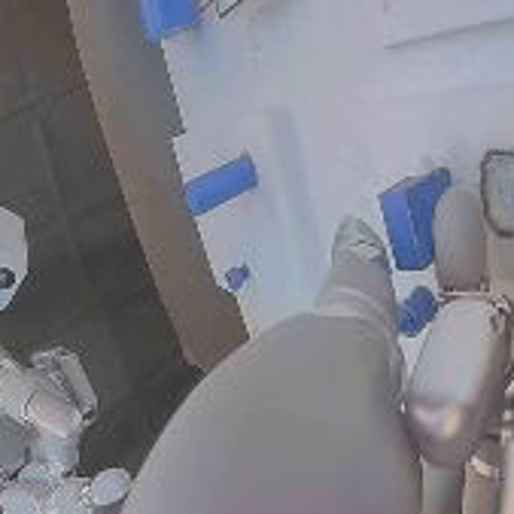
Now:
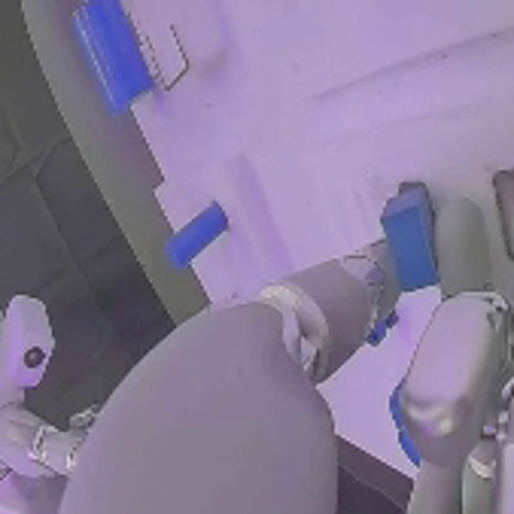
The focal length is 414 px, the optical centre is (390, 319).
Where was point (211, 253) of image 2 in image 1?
[227, 212]
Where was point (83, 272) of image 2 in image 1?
[73, 227]
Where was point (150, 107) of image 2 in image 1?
[185, 46]
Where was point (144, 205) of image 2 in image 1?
[156, 154]
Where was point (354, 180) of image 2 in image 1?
[427, 143]
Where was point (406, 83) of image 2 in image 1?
[512, 45]
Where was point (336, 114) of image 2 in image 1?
[418, 68]
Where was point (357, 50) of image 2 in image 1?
out of view
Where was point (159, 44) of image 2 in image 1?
out of view
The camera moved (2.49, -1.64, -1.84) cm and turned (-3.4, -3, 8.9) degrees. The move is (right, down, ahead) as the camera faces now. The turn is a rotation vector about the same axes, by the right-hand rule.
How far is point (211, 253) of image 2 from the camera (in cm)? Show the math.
Match in image 1: (227, 212)
Lens distortion: too large to triangulate
Estimated depth ~ 28.5 cm
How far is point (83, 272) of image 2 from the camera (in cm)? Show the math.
Match in image 1: (73, 227)
Lens distortion: too large to triangulate
Estimated depth ~ 92.9 cm
